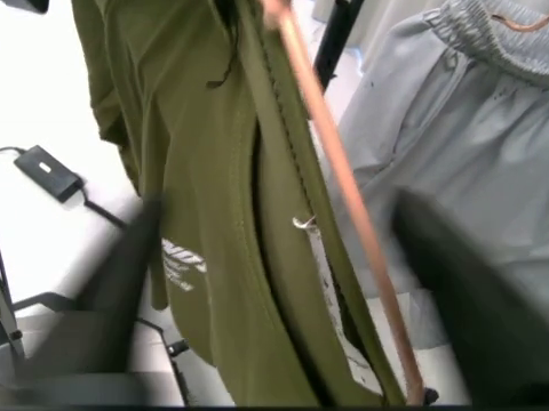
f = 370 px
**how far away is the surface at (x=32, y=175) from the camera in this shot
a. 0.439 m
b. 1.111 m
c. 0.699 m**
b. 1.111 m

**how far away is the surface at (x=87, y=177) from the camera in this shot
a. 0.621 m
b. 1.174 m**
b. 1.174 m

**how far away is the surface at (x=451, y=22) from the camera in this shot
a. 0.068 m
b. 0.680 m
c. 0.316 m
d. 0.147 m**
c. 0.316 m

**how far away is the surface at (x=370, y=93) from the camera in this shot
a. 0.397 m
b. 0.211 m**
a. 0.397 m

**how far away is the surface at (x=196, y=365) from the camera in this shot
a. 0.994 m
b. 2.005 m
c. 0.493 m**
a. 0.994 m

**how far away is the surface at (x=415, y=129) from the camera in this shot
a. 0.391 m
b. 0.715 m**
a. 0.391 m

